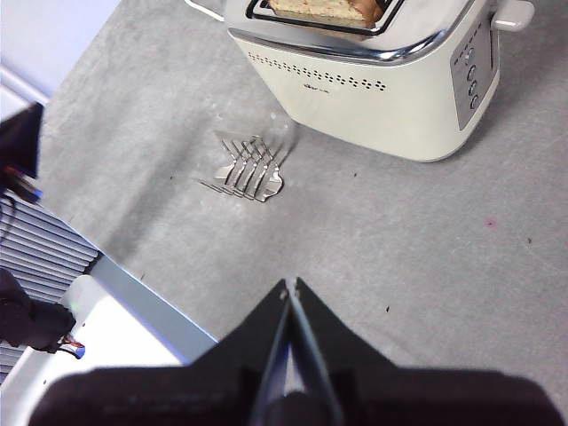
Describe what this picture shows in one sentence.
A cream toaster with bread in it stands on a grey surface near a metal rack-like object, with a dark gripper at the bottom of the view.
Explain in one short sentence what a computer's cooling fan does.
It moves air to carry heat away from the computer's parts.
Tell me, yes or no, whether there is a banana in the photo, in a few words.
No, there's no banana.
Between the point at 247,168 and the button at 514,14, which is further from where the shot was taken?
Probably the point at 247,168.
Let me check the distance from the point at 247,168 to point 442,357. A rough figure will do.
Best guess: 33 centimeters.
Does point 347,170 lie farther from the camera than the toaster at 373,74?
yep
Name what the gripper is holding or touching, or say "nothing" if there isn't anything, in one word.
Nothing
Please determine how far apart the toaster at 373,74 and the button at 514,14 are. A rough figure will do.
Close to 12 centimeters.
